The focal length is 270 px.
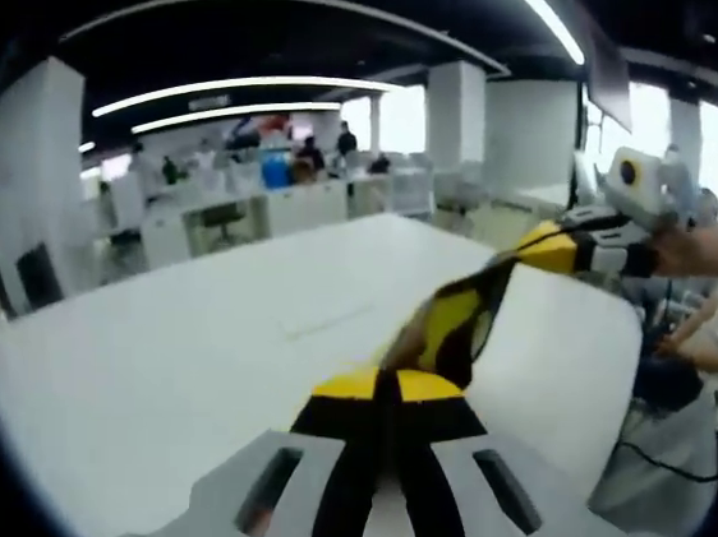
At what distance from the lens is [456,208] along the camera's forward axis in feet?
11.13

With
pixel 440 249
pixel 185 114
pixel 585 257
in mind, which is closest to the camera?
pixel 585 257

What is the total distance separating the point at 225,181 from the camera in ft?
6.77

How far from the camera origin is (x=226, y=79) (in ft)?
11.87

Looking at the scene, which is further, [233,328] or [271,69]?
[271,69]

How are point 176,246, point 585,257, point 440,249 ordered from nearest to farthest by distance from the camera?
point 585,257 → point 440,249 → point 176,246

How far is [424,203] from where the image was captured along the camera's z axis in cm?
249.0

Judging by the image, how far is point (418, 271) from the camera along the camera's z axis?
2.522ft

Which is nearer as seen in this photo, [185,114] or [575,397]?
[575,397]

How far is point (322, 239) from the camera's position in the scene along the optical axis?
1036 mm

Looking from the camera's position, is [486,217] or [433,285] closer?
[433,285]

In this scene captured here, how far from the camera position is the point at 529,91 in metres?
3.41

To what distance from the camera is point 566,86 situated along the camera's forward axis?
2.76 meters

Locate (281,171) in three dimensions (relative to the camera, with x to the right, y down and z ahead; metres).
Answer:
(-0.726, -0.880, 2.325)

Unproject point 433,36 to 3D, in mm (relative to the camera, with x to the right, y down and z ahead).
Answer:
(879, -2970, 2429)

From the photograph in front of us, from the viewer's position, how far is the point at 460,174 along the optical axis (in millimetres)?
3356

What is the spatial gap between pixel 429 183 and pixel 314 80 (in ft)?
12.82

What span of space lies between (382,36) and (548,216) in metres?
3.37

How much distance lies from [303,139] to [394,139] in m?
2.71

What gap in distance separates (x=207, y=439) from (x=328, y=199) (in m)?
2.41

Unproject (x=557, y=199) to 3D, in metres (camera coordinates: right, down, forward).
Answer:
(1.684, -0.575, 1.812)

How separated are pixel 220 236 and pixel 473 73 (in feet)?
15.38

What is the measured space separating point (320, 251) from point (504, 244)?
2.73 metres
